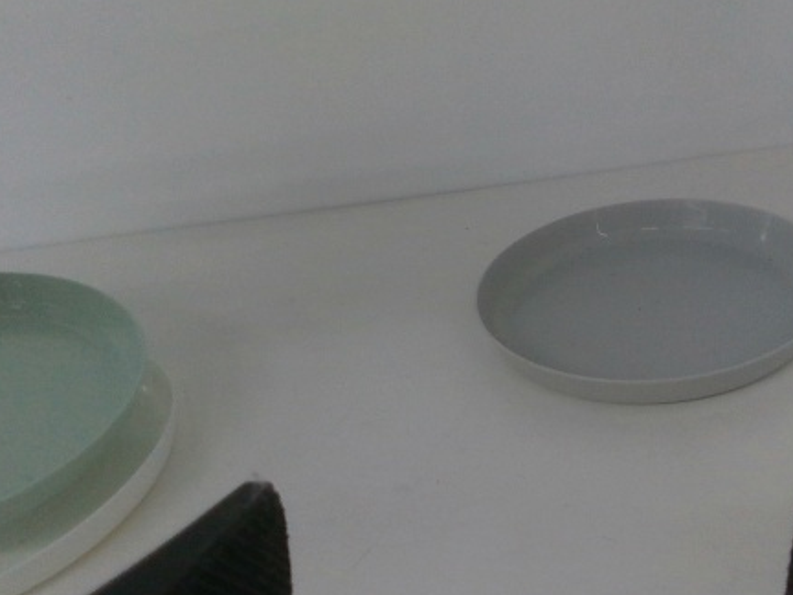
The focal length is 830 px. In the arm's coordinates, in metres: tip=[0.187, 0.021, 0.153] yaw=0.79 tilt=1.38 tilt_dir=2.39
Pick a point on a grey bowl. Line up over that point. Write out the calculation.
Grey bowl: pixel (659, 296)
Going straight down, the gripper lands: below the picture
Error right in the picture ~ 0.064 m
Error up in the picture ~ 0.309 m
Picture right, in the arm's axes = (cos(yaw), sin(yaw)) = (cos(0.79), sin(0.79)) = (0.704, 0.710)
Picture up, in the arm's axes = (-sin(yaw), cos(yaw)) = (-0.710, 0.704)
Move = error right * picture right + error up * picture up = 0.064 * (0.704, 0.710) + 0.309 * (-0.710, 0.704) = (-0.174, 0.263) m
Goal = tip + move = (0.187, 0.021) + (-0.174, 0.263) = (0.013, 0.284) m
Distance to move = sqrt((-0.174)**2 + 0.263**2) = 0.315 m
Lined up already (within 0.02 m)? 0.315 >= 0.02, so no
